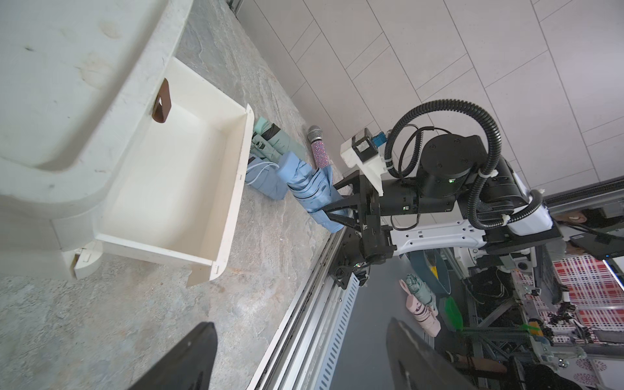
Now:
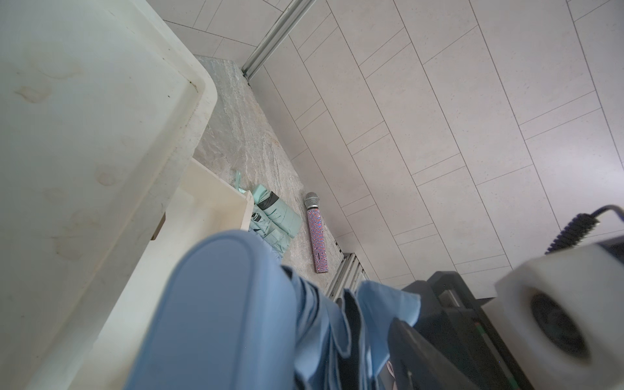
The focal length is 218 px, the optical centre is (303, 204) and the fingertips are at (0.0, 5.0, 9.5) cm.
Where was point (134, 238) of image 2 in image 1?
[144, 77]
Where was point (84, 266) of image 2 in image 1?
[107, 93]
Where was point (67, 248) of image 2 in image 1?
[90, 79]
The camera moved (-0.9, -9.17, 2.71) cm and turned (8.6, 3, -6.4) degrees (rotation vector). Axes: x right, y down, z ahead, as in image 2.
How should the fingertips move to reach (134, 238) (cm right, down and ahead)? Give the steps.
In image 1: (144, 77)
Lens distortion: small, but non-square pixels can throw off triangulation
Estimated depth ≈ 13.3 cm
Right of the camera ≈ -10.3 cm
Down from the camera ≈ 1.9 cm
From the fingertips = (right, down, depth) - fingertips = (-10.3, 1.9, 13.3) - (0.0, 5.0, 9.5) = (-10.3, -3.1, 3.8) cm
Is that point where the fingertips would close? no
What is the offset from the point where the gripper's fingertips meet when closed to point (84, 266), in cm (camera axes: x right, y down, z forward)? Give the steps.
In image 1: (107, 93)
Lens distortion: small
With the camera's turn undone = (107, 93) rotated by (-8.6, -3, 6.4) degrees = (112, 107)
Disparity in y = 107 - 266 = -159 px
Pixels from centre = 107 - 204 = -97 px
Depth = (focal length · move down - pixels from centre · move ahead) / disparity = (218 · (-9.17) - (-97) · 2.71) / (-159) = (-1999.06 - (-262.87)) / (-159) = -1736.19 / (-159) = 10.9 cm
Right of the camera ≈ -10.9 cm
Down from the camera ≈ 2.9 cm
From the fingertips = (right, down, depth) - fingertips = (-10.9, 2.9, 10.9) - (0.0, 5.0, 9.5) = (-10.9, -2.1, 1.4) cm
Is that point where the fingertips would close? no
